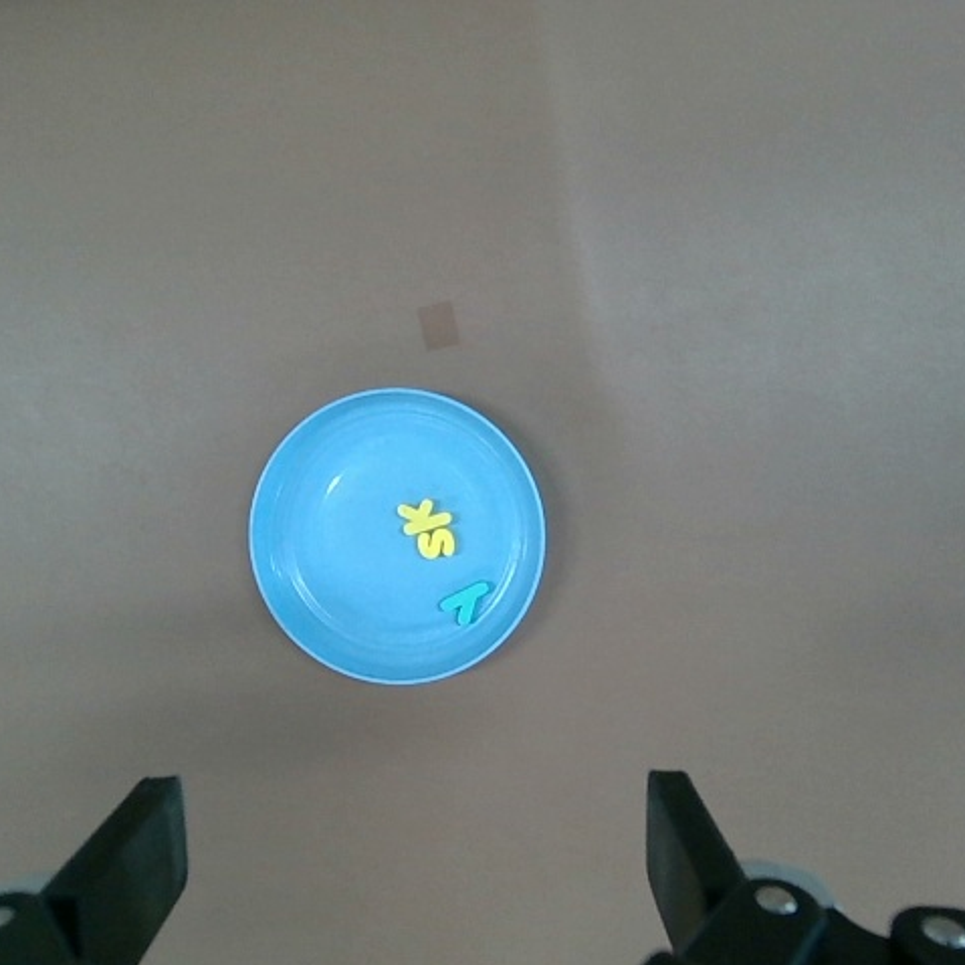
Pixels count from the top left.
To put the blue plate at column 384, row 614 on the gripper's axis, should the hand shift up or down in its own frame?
down

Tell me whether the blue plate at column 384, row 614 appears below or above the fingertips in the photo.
above

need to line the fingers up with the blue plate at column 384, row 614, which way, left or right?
left

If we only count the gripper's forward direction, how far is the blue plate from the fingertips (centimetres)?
38 cm

